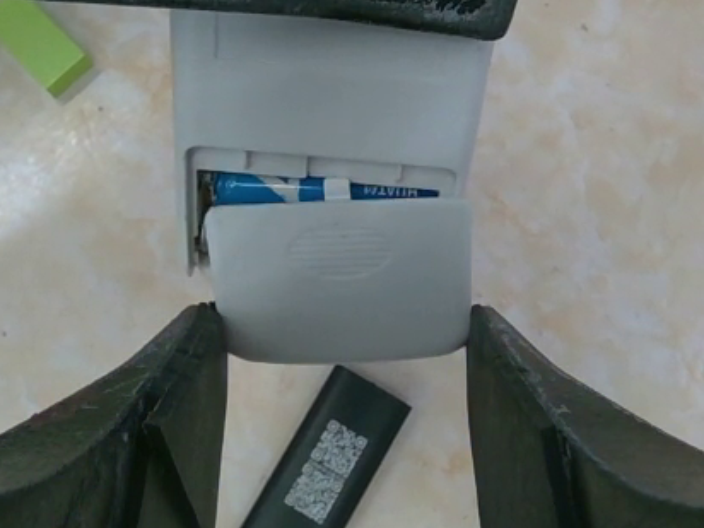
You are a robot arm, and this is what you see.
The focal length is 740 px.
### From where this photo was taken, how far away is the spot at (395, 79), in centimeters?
12.0 cm

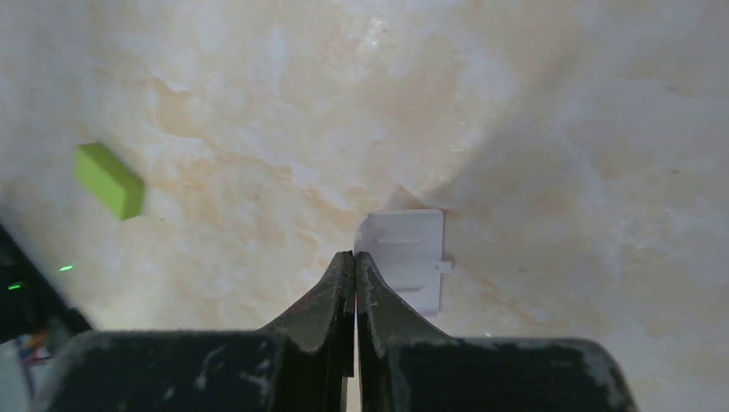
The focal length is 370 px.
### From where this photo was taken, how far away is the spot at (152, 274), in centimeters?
25.8 cm

